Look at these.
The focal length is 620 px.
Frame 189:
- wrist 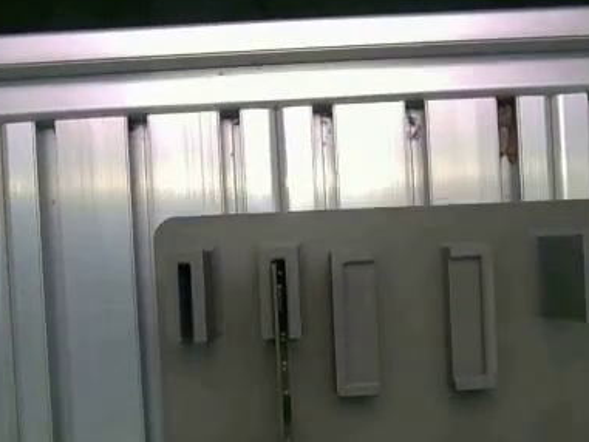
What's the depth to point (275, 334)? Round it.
0.23 metres.

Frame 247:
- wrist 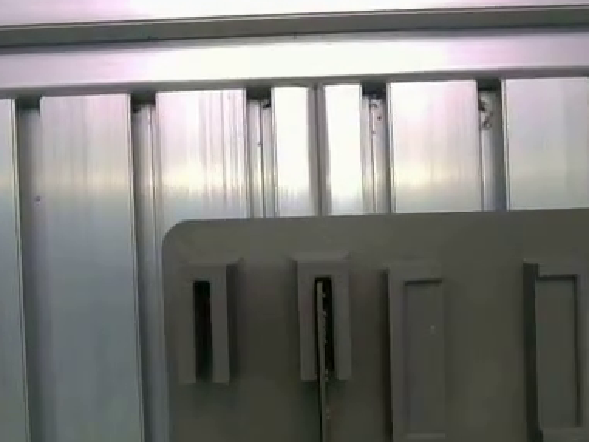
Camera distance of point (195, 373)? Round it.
0.18 metres.

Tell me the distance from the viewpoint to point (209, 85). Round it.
0.22 metres.

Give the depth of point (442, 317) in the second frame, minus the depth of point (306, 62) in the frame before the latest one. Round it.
-0.07 metres.

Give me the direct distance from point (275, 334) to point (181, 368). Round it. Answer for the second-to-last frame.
0.05 metres.

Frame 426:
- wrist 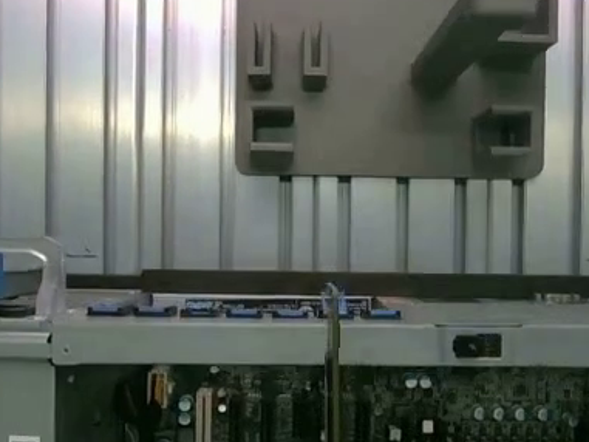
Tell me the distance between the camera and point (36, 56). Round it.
0.42 metres.

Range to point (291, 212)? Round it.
0.42 metres.

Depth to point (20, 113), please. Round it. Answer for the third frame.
0.42 metres.

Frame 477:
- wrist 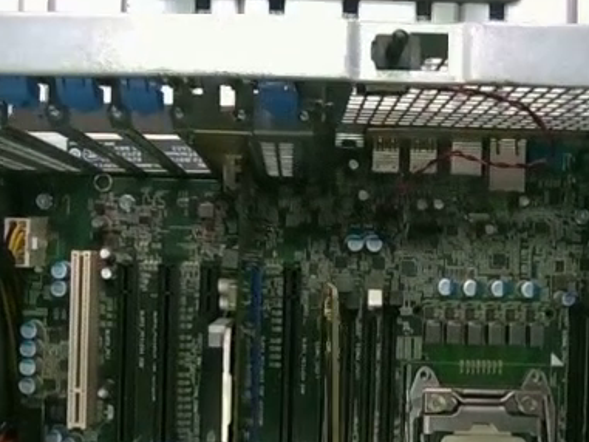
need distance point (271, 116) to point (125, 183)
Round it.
0.13 metres.

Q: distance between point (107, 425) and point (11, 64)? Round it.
0.20 metres.

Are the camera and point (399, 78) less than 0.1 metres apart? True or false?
False.

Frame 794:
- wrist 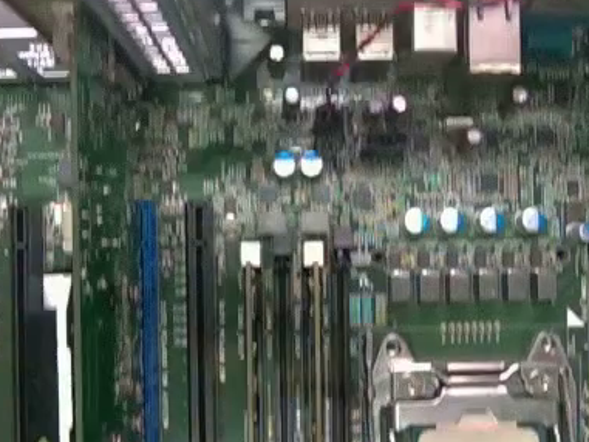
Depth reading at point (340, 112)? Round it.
0.22 metres.

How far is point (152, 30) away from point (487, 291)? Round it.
0.14 metres.

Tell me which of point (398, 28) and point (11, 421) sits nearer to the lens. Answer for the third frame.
Point (11, 421).

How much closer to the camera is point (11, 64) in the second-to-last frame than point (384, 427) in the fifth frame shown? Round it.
0.05 metres.

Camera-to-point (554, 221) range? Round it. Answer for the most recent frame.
0.22 metres.

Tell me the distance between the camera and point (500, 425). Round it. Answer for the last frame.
0.21 metres.

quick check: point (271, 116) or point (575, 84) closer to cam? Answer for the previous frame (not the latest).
Point (575, 84).

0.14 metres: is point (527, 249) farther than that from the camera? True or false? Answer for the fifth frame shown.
True.

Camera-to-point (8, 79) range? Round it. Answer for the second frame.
0.21 metres.

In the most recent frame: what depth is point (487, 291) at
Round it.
0.21 metres.

